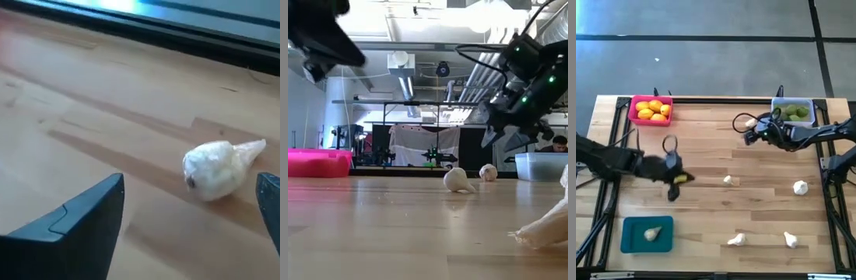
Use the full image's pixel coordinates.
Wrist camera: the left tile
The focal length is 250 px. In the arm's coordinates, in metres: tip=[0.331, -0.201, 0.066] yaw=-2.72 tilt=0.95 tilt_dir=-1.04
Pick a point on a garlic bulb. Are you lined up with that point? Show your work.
Garlic bulb: pixel (217, 169)
Spot straight below the gripper: (203, 227)
Offset right in the picture ~ 0.011 m
Offset up in the picture ~ 0.026 m
Picture right, in the arm's axes = (cos(yaw), sin(yaw)) = (cos(-2.72), sin(-2.72)) = (-0.912, -0.409)
Picture up, in the arm's axes = (-sin(yaw), cos(yaw)) = (0.409, -0.912)
Move = offset right * picture right + offset up * picture up = 0.011 * (-0.912, -0.409) + 0.026 * (0.409, -0.912) = (0.001, -0.028) m
Target = tip + move = (0.331, -0.201) + (0.001, -0.028) = (0.332, -0.229) m
Distance to move = sqrt(0.001**2 + (-0.028)**2) = 0.028 m
Lined up (within 0.02 m)? 0.028 >= 0.02, so no
